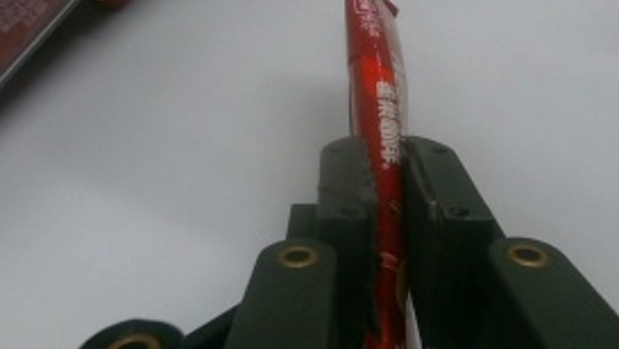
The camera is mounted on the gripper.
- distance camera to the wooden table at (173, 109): wooden table not visible
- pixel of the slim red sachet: (377, 84)
